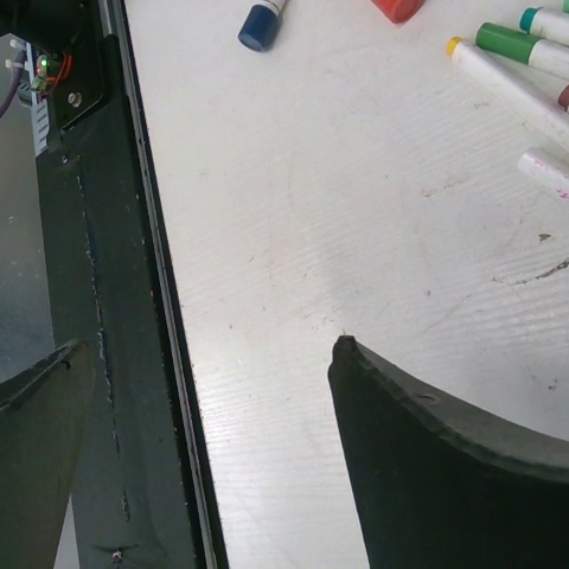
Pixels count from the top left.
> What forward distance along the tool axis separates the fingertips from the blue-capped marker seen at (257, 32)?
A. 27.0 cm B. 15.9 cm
A
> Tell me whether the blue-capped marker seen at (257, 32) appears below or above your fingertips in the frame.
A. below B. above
B
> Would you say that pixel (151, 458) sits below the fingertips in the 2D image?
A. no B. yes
B
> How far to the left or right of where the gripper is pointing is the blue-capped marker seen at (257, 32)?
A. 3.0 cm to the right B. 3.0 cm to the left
A
